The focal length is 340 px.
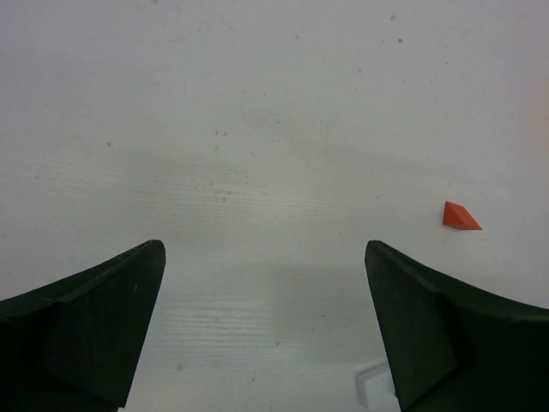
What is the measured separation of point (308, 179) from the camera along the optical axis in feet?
1.07

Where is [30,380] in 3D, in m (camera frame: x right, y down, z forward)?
(-0.054, 0.037, 0.072)

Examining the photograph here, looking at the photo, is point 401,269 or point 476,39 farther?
point 476,39

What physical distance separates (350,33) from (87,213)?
0.31 metres

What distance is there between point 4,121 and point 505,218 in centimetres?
53.1

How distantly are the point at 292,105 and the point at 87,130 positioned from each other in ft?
0.59

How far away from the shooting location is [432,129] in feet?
1.28

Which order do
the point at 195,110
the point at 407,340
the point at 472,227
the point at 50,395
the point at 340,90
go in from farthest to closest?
the point at 472,227 > the point at 340,90 > the point at 195,110 > the point at 407,340 > the point at 50,395

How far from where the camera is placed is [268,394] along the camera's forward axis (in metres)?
0.30

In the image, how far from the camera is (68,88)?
0.26m

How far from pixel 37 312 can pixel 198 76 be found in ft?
0.87

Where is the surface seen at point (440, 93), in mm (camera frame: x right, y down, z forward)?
(193, -139, 398)

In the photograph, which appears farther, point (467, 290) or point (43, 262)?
point (43, 262)

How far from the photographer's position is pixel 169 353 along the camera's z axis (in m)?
0.27

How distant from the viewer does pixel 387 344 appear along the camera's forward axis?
4.81 inches

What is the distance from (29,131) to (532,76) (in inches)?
23.42

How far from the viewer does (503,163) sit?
43.0cm

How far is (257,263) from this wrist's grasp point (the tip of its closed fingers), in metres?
0.16

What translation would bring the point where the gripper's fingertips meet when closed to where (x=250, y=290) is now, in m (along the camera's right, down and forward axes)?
(-0.019, 0.049, 0.151)

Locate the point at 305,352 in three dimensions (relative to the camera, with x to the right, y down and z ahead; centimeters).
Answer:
(2.4, 13.5, 31.4)

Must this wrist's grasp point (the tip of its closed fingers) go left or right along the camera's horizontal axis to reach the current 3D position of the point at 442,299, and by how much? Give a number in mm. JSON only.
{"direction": "right", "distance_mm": 47}

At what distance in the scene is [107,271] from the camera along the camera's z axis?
0.346ft

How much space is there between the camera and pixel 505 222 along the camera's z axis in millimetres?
425

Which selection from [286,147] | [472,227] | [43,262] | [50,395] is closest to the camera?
[50,395]

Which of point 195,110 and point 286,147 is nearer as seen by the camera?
point 195,110

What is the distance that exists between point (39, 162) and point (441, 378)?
289 millimetres

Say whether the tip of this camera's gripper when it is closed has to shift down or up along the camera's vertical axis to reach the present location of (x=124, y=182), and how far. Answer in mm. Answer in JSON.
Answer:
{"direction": "up", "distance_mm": 46}
